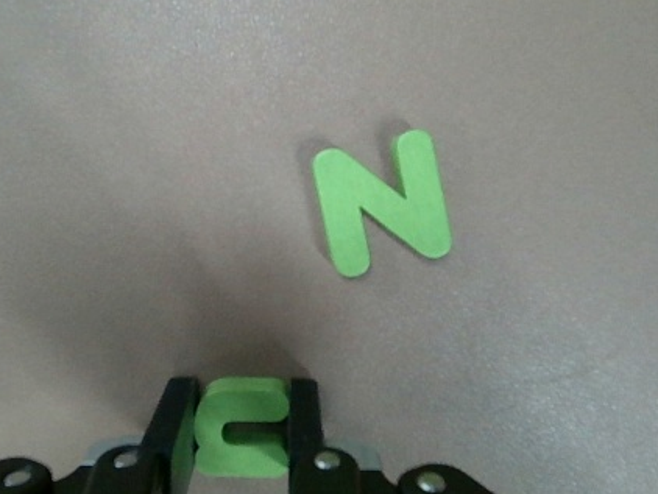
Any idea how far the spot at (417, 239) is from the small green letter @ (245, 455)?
69mm
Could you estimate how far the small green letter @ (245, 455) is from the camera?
154mm
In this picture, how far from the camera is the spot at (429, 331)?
161mm
